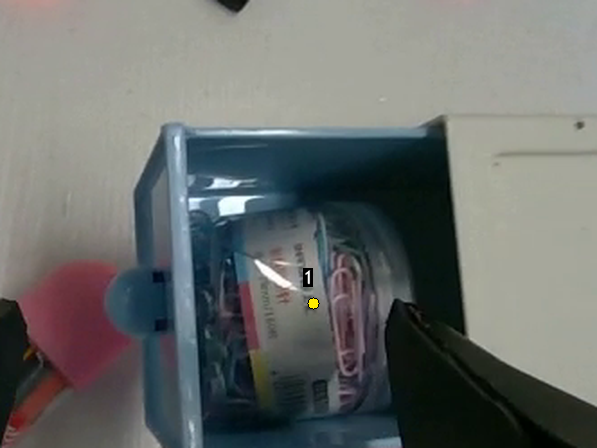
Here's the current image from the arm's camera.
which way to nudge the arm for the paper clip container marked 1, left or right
right
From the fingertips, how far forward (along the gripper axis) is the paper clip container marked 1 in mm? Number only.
14
